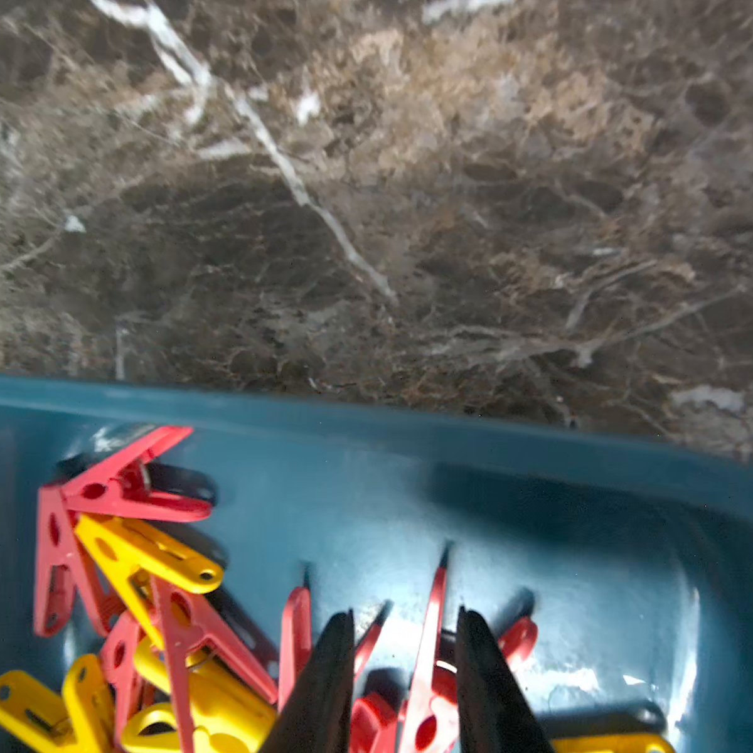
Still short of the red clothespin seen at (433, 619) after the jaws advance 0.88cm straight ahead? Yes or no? yes
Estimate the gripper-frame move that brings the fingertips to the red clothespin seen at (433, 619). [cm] right by 0.9cm, down by 2.5cm, forward by 2.0cm
